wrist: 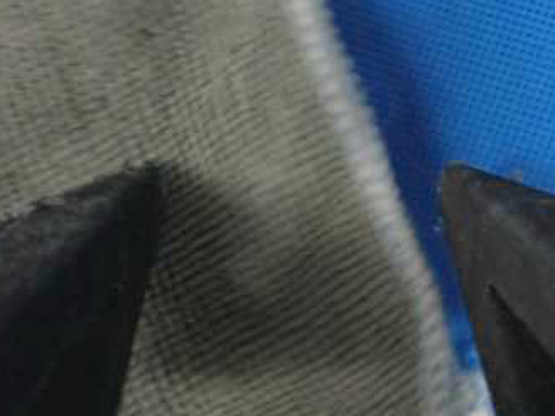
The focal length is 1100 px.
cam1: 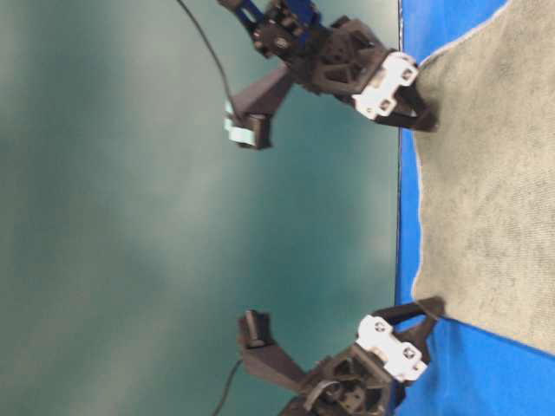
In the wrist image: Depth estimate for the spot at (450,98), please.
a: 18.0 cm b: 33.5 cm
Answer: a
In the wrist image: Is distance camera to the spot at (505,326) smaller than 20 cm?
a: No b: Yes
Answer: b
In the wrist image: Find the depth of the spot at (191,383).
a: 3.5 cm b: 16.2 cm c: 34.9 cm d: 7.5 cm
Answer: b
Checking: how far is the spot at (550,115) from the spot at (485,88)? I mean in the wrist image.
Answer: 1.2 cm
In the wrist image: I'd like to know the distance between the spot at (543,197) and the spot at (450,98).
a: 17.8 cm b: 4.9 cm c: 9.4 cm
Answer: b
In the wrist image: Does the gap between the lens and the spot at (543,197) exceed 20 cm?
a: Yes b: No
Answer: b
